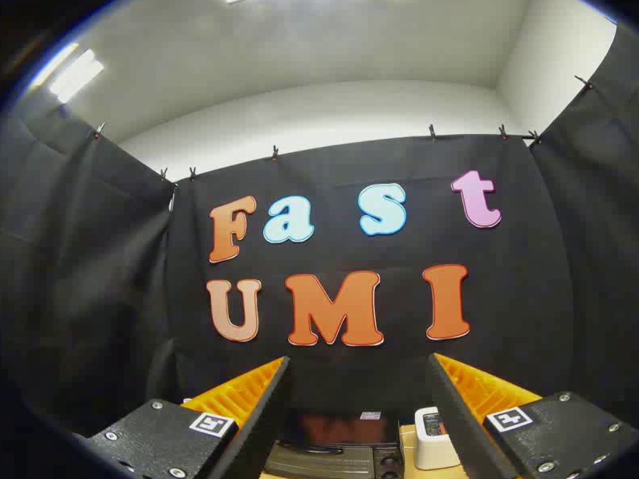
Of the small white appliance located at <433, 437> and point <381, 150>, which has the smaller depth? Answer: I'd say the small white appliance located at <433, 437>.
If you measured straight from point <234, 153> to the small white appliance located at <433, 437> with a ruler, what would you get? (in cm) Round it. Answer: I get 222 cm.
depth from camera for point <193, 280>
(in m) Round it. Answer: 1.03 m from the camera.
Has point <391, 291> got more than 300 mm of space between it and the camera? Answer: yes
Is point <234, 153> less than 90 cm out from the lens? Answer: no
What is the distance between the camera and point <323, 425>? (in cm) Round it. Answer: Looks like 59 cm.
